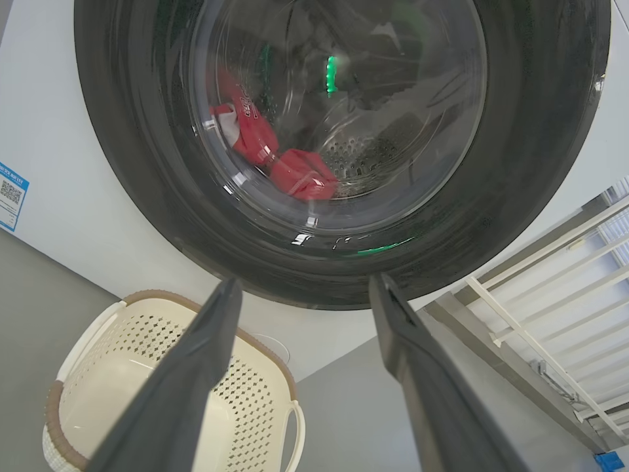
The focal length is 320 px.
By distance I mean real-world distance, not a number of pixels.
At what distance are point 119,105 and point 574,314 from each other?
2.018 metres

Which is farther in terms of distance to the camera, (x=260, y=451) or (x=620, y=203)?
(x=620, y=203)

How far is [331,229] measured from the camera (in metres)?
0.395

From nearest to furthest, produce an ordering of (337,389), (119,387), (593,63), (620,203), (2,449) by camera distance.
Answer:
1. (593,63)
2. (2,449)
3. (119,387)
4. (337,389)
5. (620,203)

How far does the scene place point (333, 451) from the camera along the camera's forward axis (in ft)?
2.015

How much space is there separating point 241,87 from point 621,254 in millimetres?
1758

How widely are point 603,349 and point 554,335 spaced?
0.315 meters

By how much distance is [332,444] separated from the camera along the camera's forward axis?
0.623 metres

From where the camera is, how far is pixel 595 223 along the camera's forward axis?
1286 mm

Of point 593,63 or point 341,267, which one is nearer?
point 593,63

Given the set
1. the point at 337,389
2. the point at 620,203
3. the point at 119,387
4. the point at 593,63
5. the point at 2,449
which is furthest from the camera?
the point at 620,203

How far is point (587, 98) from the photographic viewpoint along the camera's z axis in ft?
0.852

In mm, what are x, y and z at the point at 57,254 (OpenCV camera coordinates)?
(-373, 28, 449)

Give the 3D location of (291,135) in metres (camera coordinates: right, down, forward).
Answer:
(-0.030, -0.131, 0.417)

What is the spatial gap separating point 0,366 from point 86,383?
0.096 metres

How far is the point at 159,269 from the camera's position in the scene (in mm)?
448

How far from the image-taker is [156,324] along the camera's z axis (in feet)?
1.462

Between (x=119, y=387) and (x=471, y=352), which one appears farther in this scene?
(x=471, y=352)

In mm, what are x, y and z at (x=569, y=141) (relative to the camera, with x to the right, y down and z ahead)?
(232, -86, 281)

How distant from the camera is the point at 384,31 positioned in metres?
0.310

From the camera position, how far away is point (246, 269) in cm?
37.9

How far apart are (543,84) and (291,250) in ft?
0.960

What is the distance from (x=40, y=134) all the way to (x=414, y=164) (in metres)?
0.429
